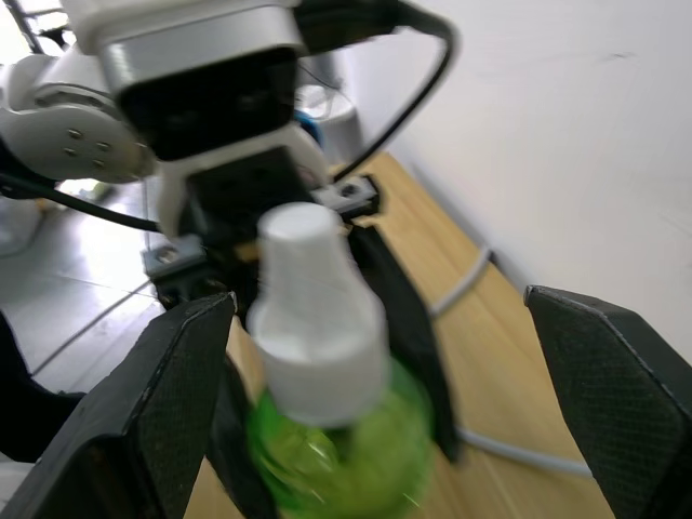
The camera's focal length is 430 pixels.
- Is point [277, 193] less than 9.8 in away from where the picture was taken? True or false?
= true
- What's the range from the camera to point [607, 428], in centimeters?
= 7.2
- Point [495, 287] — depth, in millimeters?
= 376
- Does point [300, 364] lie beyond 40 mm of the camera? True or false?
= true
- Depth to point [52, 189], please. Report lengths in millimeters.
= 205
